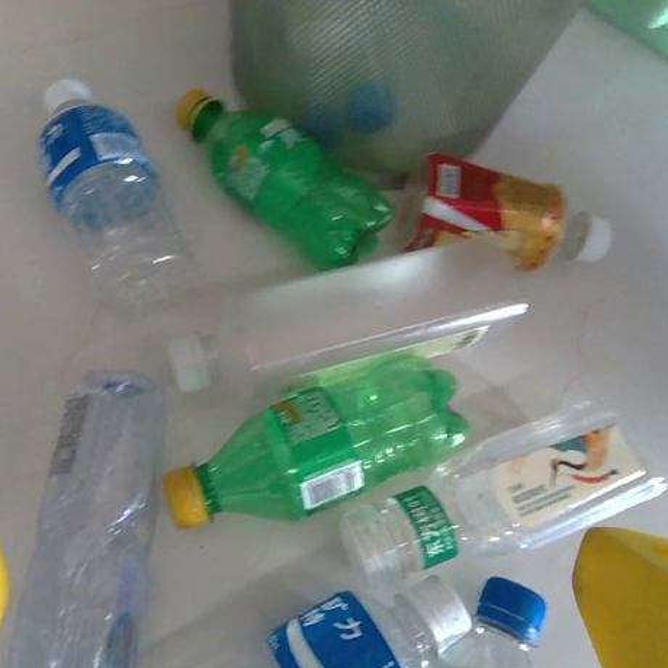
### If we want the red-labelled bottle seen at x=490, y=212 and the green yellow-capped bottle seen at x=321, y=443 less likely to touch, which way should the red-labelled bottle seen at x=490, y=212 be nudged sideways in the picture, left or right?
right

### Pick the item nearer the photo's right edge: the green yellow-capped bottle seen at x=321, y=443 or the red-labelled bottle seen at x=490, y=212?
the red-labelled bottle

